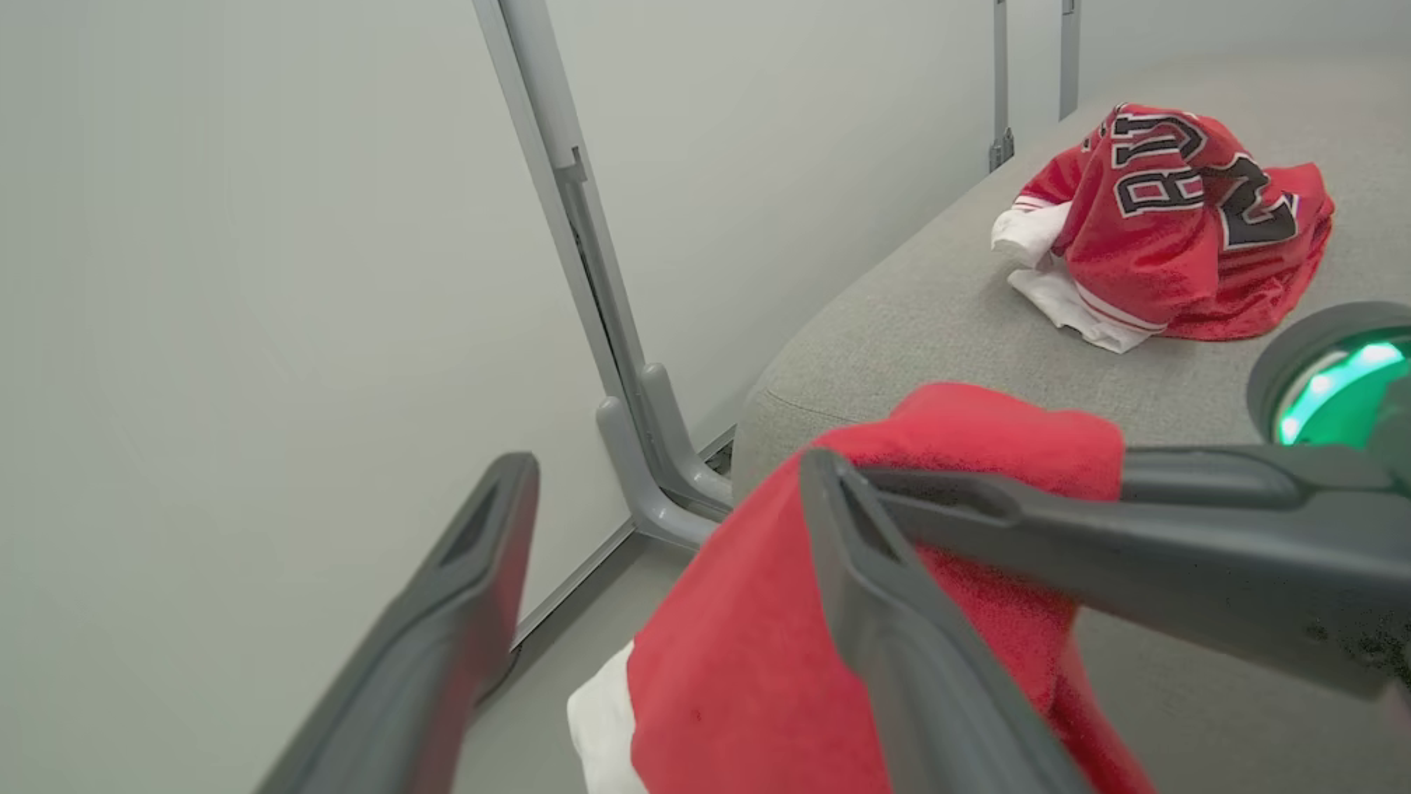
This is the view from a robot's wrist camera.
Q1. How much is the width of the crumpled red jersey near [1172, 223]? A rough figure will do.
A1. 18 cm or so.

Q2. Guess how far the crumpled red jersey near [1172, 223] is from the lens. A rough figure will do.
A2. 37 cm.

